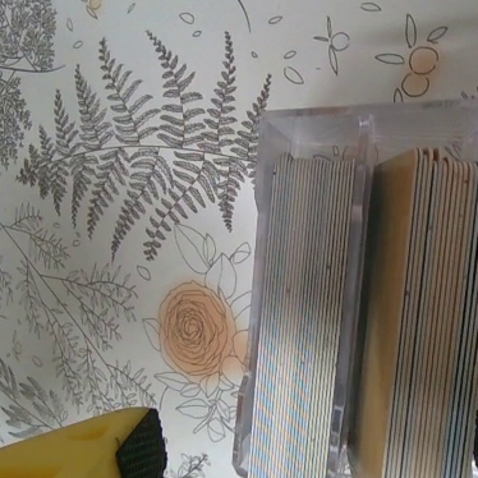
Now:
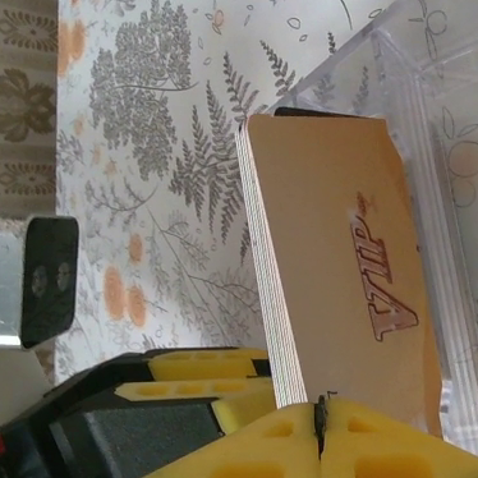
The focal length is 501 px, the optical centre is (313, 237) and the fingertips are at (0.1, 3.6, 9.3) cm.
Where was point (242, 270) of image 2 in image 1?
[112, 266]
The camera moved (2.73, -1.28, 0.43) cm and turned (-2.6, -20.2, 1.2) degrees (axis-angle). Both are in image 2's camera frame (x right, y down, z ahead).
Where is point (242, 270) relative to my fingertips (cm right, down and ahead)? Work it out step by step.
Match in image 1: (112, 266)
Lens distortion: small
Corrected for the turn = (112, 266) rotated by (2.6, 20.2, -1.2) degrees = (299, 244)
Disparity in x = 299 - 242 = 57 px
Pixels from centre = 299 - 313 = -14 px
Depth = (focal length * move right - pixels from centre * move ahead) / disparity = (501 * 2.73 - (-14) * 0.43) / 57 = (1367.73 - (-6.02)) / 57 = 1373.75 / 57 = 24.1 cm
Right of the camera = (x - centre x) * depth / focal length = (242 - 313) * 24.1 / 501 = -3.4 cm
Down from the camera = (y - centre y) * depth / focal length = (270 - 237) * 24.1 / 501 = 1.6 cm
From the fingertips = (right, down, depth) - fingertips = (-3.4, 1.6, 24.1) - (0.1, 3.6, 9.3) = (-3.5, -2.0, 14.8) cm
Between the fingers? no
